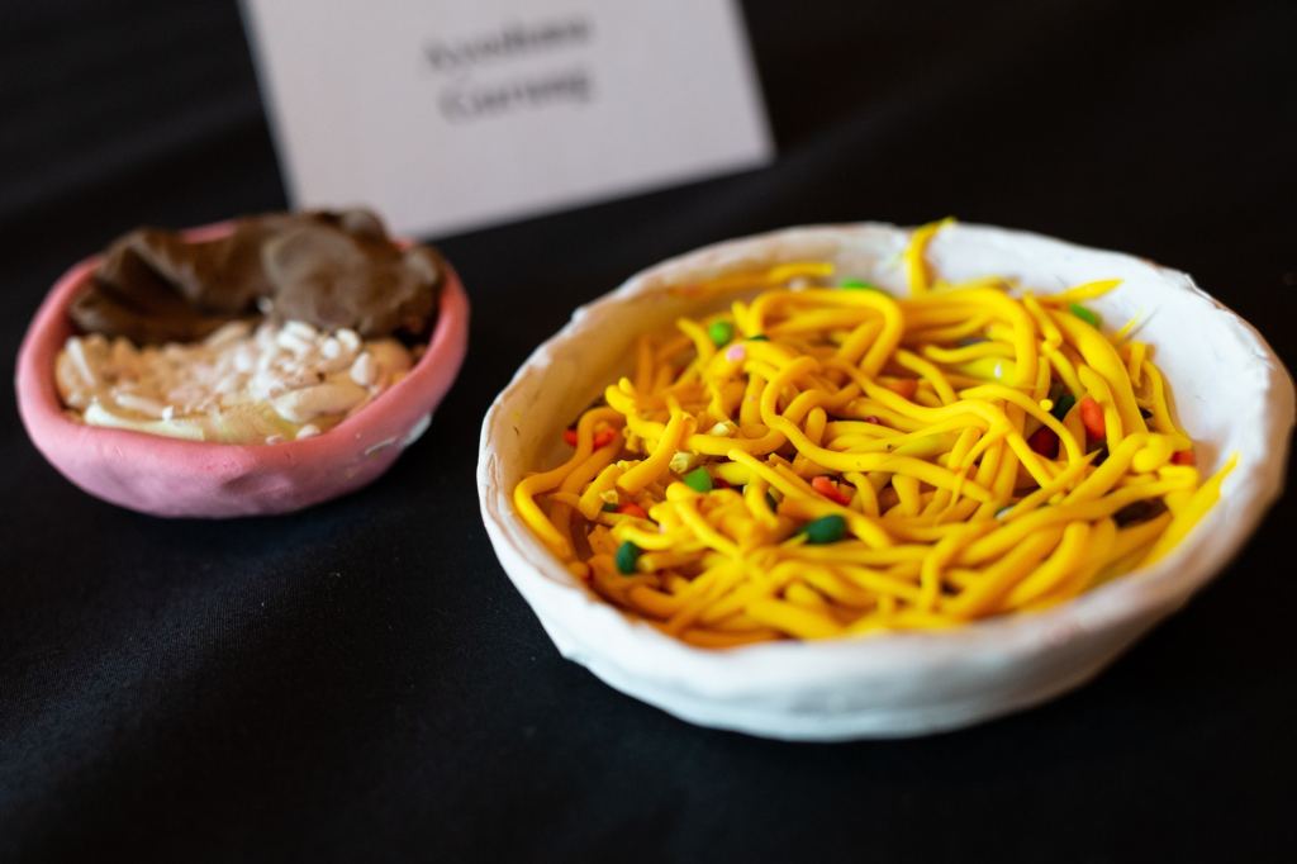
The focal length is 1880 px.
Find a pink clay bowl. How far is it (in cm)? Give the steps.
Position in the image: (229, 465)
Edges: (28, 433), (428, 422)
Apparent size = sqrt((428 - 28)^2 + (433 - 422)^2) = 400 px
Real size ≈ 6.5 cm
Distance = focal length * real size / apparent size = 1880 * 6.5 / 400 = 30.6 cm
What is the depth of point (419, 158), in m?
0.38
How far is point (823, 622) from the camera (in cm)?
25.3
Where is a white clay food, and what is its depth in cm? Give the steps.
Position in the image: (228, 383)
Edges: (60, 388), (408, 370)
Apparent size = sqrt((408 - 60)^2 + (388 - 370)^2) = 348 px
Real size ≈ 5.8 cm
Distance = focal length * real size / apparent size = 1880 * 5.8 / 348 = 31.3 cm
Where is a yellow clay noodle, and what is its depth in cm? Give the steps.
Position in the image: (872, 457)
Edges: (514, 494), (1235, 457)
Apparent size = sqrt((1235 - 514)^2 + (494 - 457)^2) = 722 px
Real size ≈ 10.7 cm
Distance = focal length * real size / apparent size = 1880 * 10.7 / 722 = 27.9 cm
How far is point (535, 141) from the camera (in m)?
0.38
